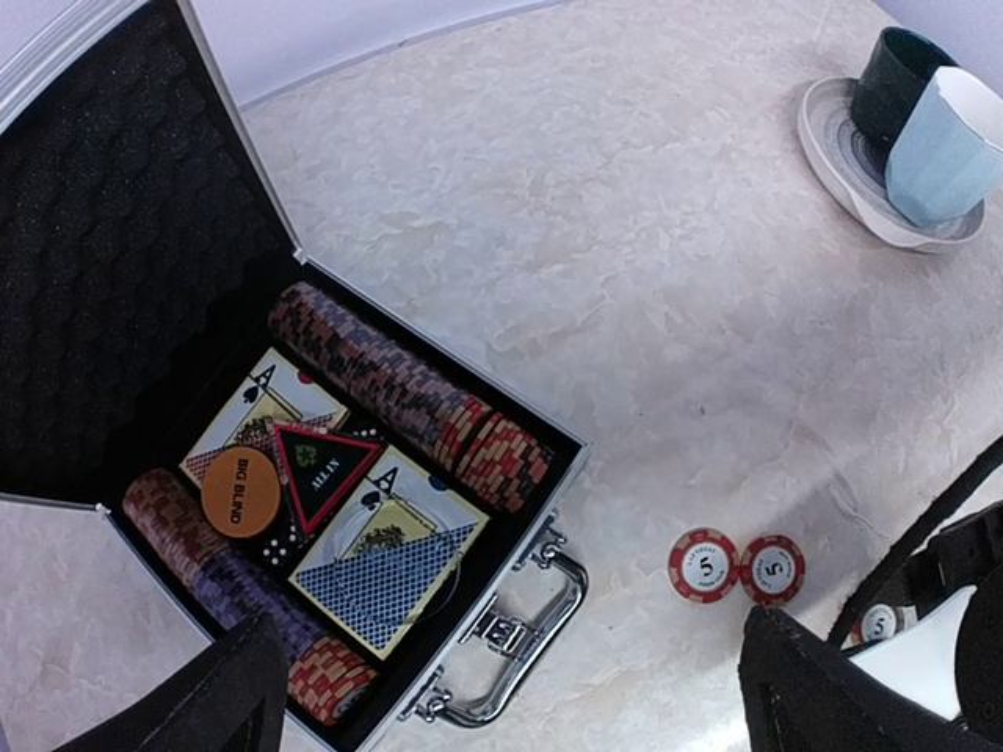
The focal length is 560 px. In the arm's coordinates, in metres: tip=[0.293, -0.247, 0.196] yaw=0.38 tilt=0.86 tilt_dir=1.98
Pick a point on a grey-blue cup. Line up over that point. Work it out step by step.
Grey-blue cup: pixel (945, 160)
Spot straight below the gripper: (520, 618)
Error right in the image ≈ 0.294 m
Error up in the image ≈ 0.241 m
Image right, in the arm's axes = (cos(yaw), sin(yaw)) = (cos(0.38), sin(0.38)) = (0.929, 0.371)
Image up, in the arm's axes = (-sin(yaw), cos(yaw)) = (-0.371, 0.929)
Move = error right · image right + error up · image up = 0.294 · (0.929, 0.371) + 0.241 · (-0.371, 0.929) = (0.184, 0.333) m
New position = tip + move = (0.293, -0.247) + (0.184, 0.333) = (0.477, 0.086) m
Distance to move = √(0.184² + 0.333²) = 0.380 m
Lined up already (within 0.02 m)? 0.380 ≥ 0.02, so no
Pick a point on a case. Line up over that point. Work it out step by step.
Case: pixel (151, 254)
Spot straight below the gripper: (520, 618)
Error right in the image ≈ -0.165 m
Error up in the image ≈ 0.150 m
Image right, in the arm's axes = (cos(yaw), sin(yaw)) = (cos(0.38), sin(0.38)) = (0.929, 0.371)
Image up, in the arm's axes = (-sin(yaw), cos(yaw)) = (-0.371, 0.929)
Move = error right · image right + error up · image up = -0.165 · (0.929, 0.371) + 0.150 · (-0.371, 0.929) = (-0.209, 0.078) m
New position = tip + move = (0.293, -0.247) + (-0.209, 0.078) = (0.084, -0.169) m
Distance to move = √((-0.209)² + 0.078²) = 0.223 m
Lined up already (within 0.02 m)? 0.223 ≥ 0.02, so no
